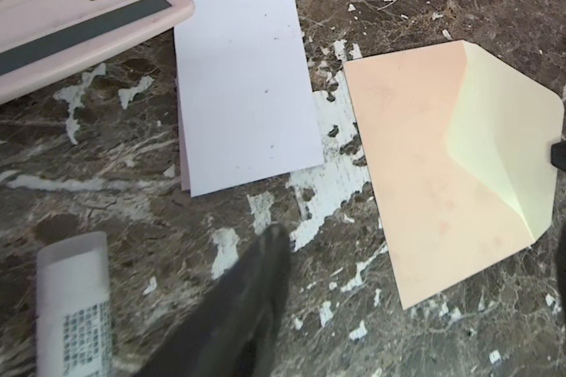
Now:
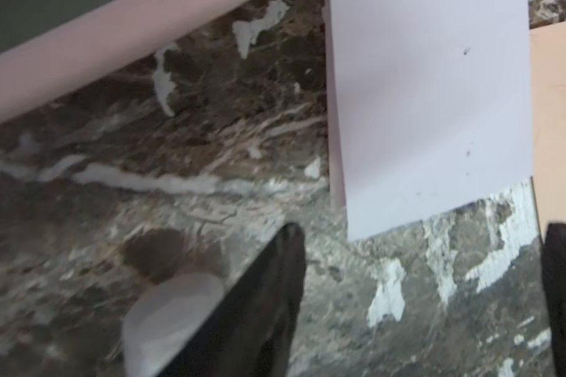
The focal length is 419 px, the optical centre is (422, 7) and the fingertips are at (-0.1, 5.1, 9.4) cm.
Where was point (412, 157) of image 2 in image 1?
[233, 148]
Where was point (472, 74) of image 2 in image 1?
[271, 103]
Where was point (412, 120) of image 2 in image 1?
[233, 128]
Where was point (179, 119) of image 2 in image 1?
[80, 145]
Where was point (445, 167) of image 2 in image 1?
[256, 155]
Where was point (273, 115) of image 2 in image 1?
[143, 140]
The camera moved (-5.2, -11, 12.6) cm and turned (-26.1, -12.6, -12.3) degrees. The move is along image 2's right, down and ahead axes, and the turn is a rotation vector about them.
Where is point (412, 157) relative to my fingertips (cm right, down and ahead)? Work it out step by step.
Match in image 1: (233, 148)
Lens distortion: small
Without the rotation = (233, 148) rotated by (26.1, 12.6, 12.3) degrees = (336, -80)
Shift in y = -80 - 157 = -237 px
Pixels from centre = -80 - 7 = -87 px
Depth = (focal length * move down - pixels from centre * move ahead) / shift = (419 * (-11) - (-87) * 12.6) / (-237) = (-4609 - (-1096.2)) / (-237) = -3512.8 / (-237) = 14.8 cm
Right of the camera ≈ -0.3 cm
Down from the camera ≈ 5.0 cm
Offset = (right, down, depth) - fingertips = (-0.3, 5.0, 14.8) - (-0.1, 5.1, 9.4) = (-0.2, -0.1, 5.4) cm
Would closing now pinch that exact spot? no
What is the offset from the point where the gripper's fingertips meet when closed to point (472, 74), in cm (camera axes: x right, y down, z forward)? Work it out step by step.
Match in image 1: (271, 103)
Lens distortion: small
Without the rotation = (271, 103) rotated by (26.1, 12.6, 12.3) degrees = (372, -114)
Shift in y = -114 - 74 = -188 px
Pixels from centre = -114 - 7 = -121 px
Depth = (focal length * move down - pixels from centre * move ahead) / shift = (419 * (-11) - (-121) * 12.6) / (-188) = (-4609 - (-1524.6)) / (-188) = -3084.4 / (-188) = 16.4 cm
Right of the camera = (x - centre x) * depth / focal length = (472 - 422) * 16.4 / 419 = 2.0 cm
Down from the camera = (y - centre y) * depth / focal length = (74 - 7) * 16.4 / 419 = 2.6 cm
Offset = (right, down, depth) - fingertips = (2.0, 2.6, 16.4) - (-0.1, 5.1, 9.4) = (2.1, -2.5, 7.0) cm
Would closing now pinch that exact spot? no
